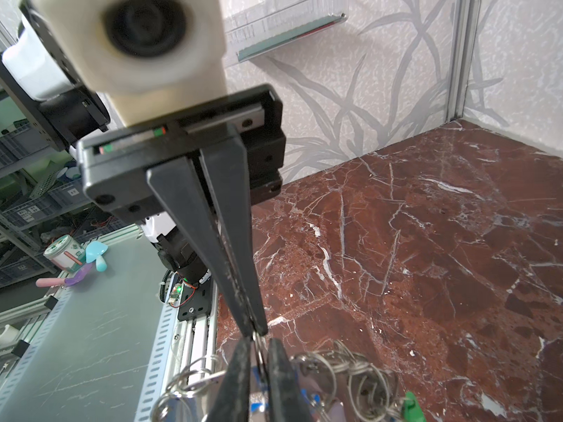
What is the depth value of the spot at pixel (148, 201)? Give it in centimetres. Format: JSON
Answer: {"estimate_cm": 12.6}
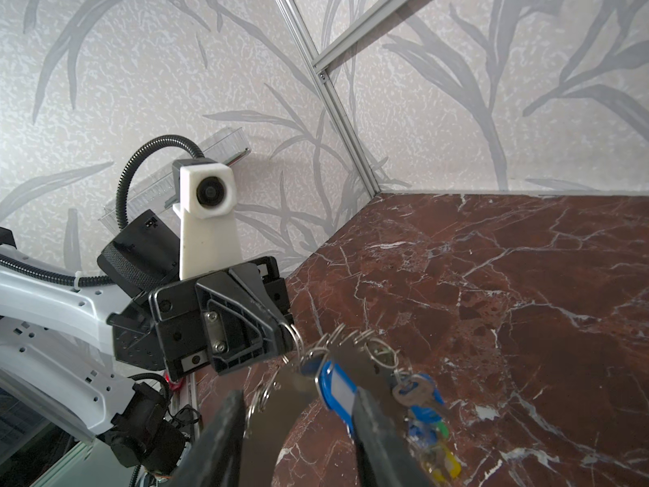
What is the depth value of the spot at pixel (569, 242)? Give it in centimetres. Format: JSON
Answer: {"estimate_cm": 42.7}
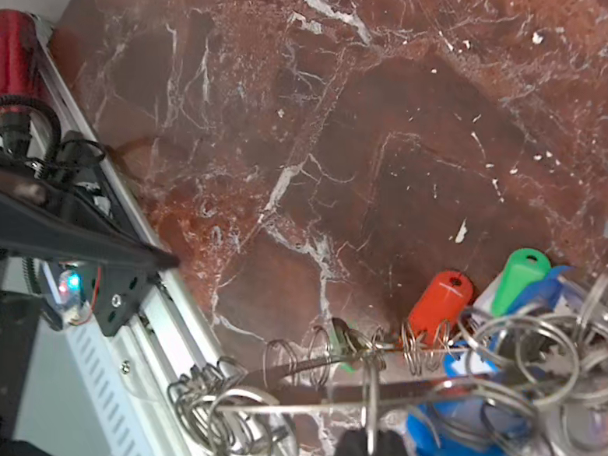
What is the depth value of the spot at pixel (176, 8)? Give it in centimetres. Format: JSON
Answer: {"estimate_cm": 48.7}
